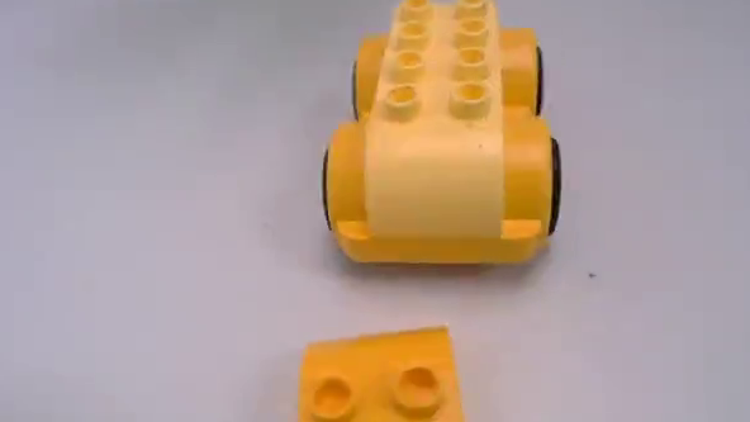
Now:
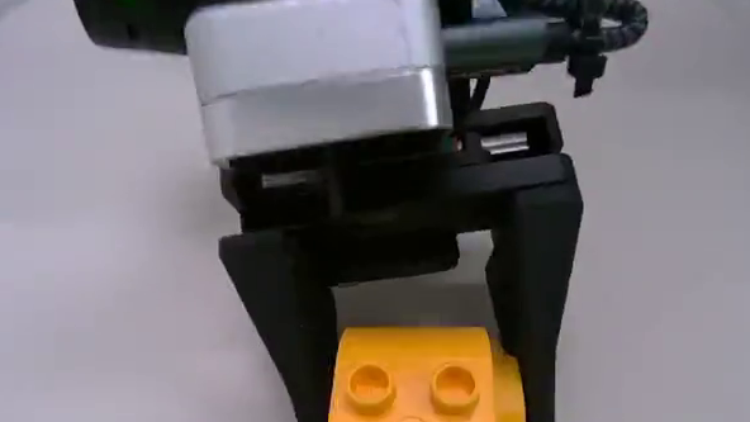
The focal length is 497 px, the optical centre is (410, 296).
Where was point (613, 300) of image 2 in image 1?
[694, 54]
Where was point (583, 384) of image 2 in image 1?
[647, 109]
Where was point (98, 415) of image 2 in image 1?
[193, 106]
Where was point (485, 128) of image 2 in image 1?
moved
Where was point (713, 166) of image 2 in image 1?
out of view
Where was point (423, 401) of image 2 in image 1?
moved
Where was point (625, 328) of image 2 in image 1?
[701, 74]
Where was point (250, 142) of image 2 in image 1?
moved
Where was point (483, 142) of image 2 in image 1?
out of view
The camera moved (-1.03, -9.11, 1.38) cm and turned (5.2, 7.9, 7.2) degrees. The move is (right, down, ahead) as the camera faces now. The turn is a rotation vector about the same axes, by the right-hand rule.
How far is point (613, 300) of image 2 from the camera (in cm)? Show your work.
Match in image 1: (694, 54)
Lens distortion: small
Corrected for the turn = (694, 54) rotated by (-5.2, -7.9, -7.2) degrees = (574, 94)
Shift in y = 94 - 300 = -206 px
Pixels from centre = 94 - 296 = -202 px
Depth = (focal length * move down - pixels from centre * move ahead) / shift = (497 * (-9.11) - (-202) * 1.38) / (-206) = (-4527.67 - (-278.76)) / (-206) = -4248.91 / (-206) = 20.6 cm
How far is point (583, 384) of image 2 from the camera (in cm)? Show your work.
Match in image 1: (647, 109)
Lens distortion: small
Corrected for the turn = (647, 109) rotated by (-5.2, -7.9, -7.2) degrees = (542, 145)
Shift in y = 145 - 384 = -239 px
Pixels from centre = 145 - 296 = -151 px
Depth = (focal length * move down - pixels from centre * move ahead) / shift = (497 * (-9.11) - (-151) * 1.38) / (-239) = (-4527.67 - (-208.38)) / (-239) = -4319.29 / (-239) = 18.1 cm
